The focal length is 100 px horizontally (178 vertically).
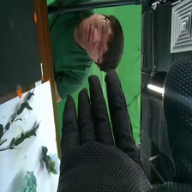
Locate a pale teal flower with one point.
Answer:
(28, 182)

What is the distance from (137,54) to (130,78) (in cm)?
19.6

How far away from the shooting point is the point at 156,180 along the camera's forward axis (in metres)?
2.529

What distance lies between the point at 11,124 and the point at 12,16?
13.3 centimetres

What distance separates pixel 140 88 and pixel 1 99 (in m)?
1.400

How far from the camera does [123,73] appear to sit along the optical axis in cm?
130.1

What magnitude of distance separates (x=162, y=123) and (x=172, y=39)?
939 millimetres

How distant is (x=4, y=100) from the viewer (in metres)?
0.178

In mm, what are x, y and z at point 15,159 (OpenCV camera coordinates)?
(-165, 72, 193)

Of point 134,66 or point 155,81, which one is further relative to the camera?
point 155,81

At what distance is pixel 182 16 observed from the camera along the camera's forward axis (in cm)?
149.0

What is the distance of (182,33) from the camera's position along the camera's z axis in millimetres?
1502

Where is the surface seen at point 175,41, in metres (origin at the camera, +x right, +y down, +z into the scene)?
(1.309, -0.506, 1.604)

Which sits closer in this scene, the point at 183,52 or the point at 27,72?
the point at 27,72

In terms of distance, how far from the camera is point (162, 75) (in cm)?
190.7

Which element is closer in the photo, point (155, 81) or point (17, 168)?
point (17, 168)

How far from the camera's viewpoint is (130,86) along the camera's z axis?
4.372 feet

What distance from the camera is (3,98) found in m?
0.176
